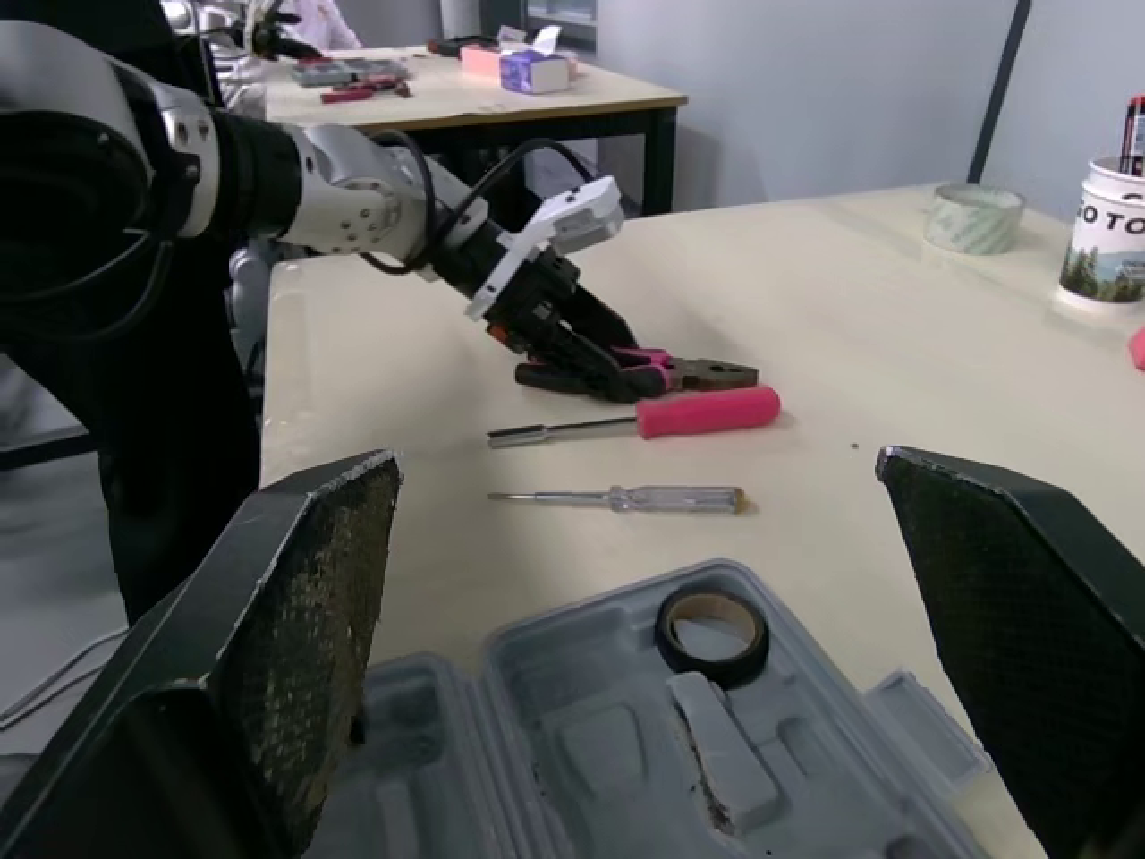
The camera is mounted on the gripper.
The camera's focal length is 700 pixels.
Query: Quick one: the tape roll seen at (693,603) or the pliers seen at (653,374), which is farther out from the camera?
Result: The pliers
